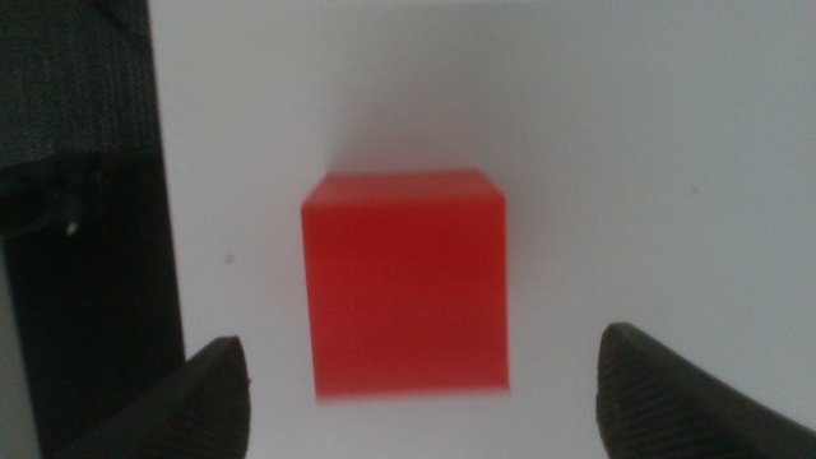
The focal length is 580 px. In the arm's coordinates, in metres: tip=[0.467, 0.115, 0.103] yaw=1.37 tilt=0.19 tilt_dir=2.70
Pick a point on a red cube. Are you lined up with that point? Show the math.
Red cube: pixel (406, 283)
Where the gripper would land: (420, 338)
Offset right in the image ≈ -0.003 m
Offset up in the image ≈ 0.014 m
Image right, in the arm's axes = (cos(yaw), sin(yaw)) = (cos(1.37), sin(1.37)) = (0.199, 0.980)
Image up, in the arm's axes = (-sin(yaw), cos(yaw)) = (-0.980, 0.199)
Move = offset right * image right + offset up * image up = -0.003 * (0.199, 0.980) + 0.014 * (-0.980, 0.199) = (-0.014, 0.000) m
New position = tip + move = (0.467, 0.115) + (-0.014, 0.000) = (0.453, 0.115) m
Distance to move = sqrt((-0.014)^2 + 0.000^2) = 0.014 m
Lined up (within 0.02 m)? 0.014 < 0.02, so yes
